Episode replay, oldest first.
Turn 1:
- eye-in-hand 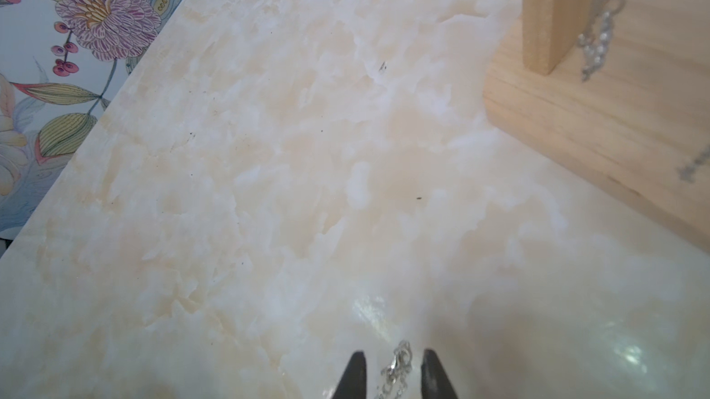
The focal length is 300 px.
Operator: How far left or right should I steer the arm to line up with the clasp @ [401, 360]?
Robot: Right: 3 millimetres.
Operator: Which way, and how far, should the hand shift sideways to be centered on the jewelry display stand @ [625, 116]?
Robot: Right: 83 millimetres.
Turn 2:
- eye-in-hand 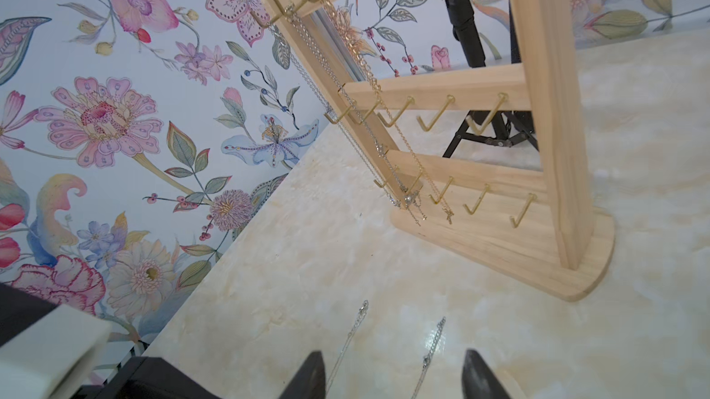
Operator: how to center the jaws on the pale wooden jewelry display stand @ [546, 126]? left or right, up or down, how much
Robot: Right: 86 millimetres, up: 45 millimetres.
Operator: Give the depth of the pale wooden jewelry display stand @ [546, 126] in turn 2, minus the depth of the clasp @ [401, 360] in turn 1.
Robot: 46 millimetres.
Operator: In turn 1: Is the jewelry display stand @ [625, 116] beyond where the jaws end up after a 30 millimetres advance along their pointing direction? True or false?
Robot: True.
